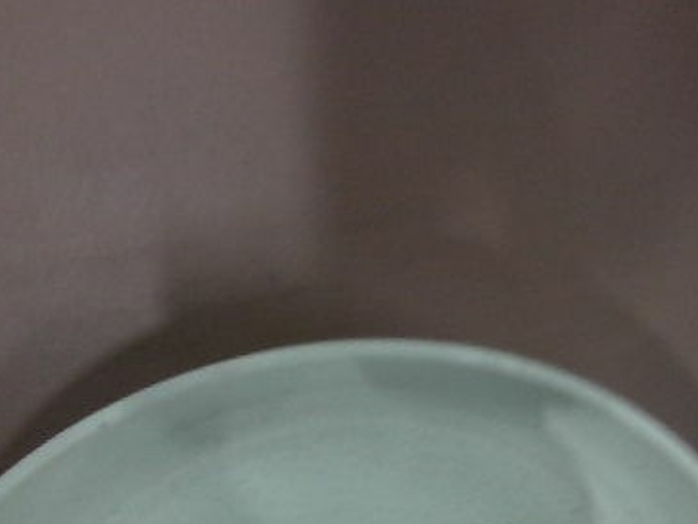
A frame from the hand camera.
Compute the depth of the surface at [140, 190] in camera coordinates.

17.3cm

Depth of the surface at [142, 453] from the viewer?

17.4cm

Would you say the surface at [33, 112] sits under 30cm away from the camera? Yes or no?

yes

